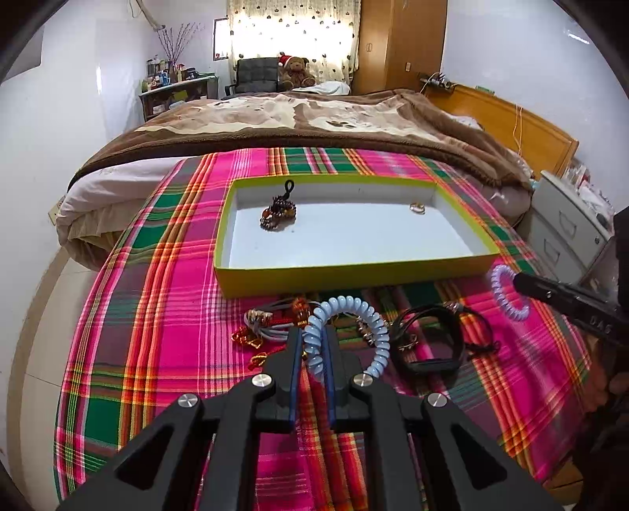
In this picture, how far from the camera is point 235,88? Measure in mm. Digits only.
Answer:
1833
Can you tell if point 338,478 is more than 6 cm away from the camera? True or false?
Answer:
true
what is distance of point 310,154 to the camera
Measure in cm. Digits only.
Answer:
40.4
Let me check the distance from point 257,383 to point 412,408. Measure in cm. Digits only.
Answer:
5.3
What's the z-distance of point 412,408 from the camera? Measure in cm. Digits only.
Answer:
6.6
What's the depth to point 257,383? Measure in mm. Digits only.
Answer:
74
